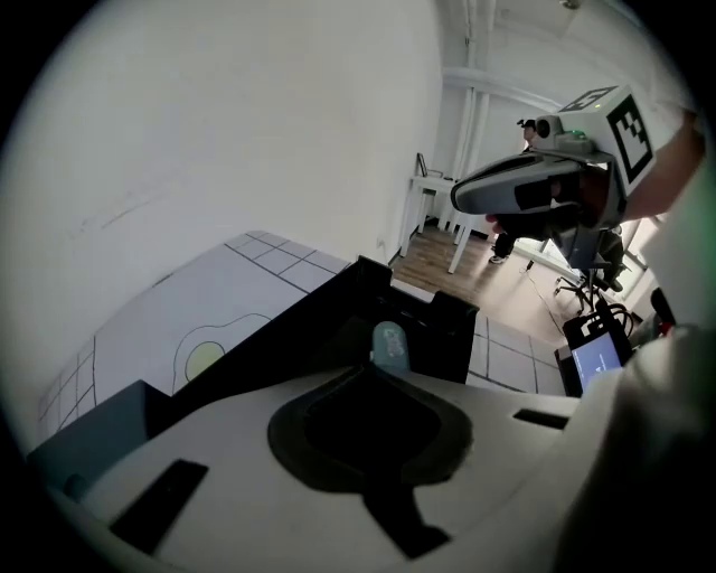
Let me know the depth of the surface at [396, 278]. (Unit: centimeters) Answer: 134.2 centimeters from the camera.
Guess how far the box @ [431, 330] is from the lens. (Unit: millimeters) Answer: Close to 162 millimeters.
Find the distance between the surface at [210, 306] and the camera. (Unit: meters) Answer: Roughly 0.165 meters from the viewpoint.
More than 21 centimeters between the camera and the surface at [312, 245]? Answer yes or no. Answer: yes
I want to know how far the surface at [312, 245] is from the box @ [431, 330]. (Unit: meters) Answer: Approximately 0.455 meters.
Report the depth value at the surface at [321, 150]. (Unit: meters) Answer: That's 0.387 meters.
